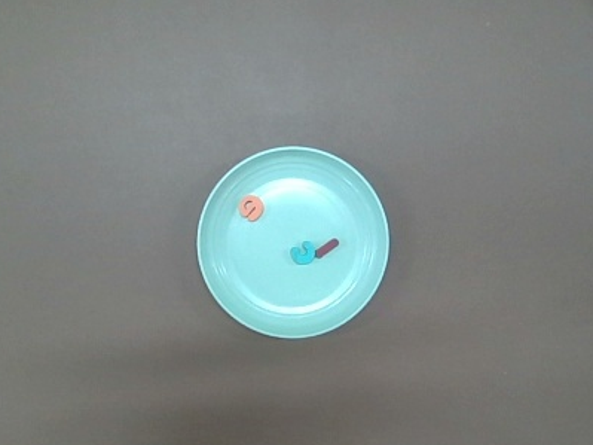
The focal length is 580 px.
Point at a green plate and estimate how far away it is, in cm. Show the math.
Pixel: (317, 198)
Edges: (198, 242), (388, 242)
Span in pixels = 388 − 198 = 190 px
Real span ≈ 19.6 cm
Depth = focal length × real span ÷ span in pixels = 580 × 19.6 ÷ 190 = 59.8 cm
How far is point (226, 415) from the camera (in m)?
0.64
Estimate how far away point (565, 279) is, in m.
0.63
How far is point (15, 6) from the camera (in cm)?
57.6
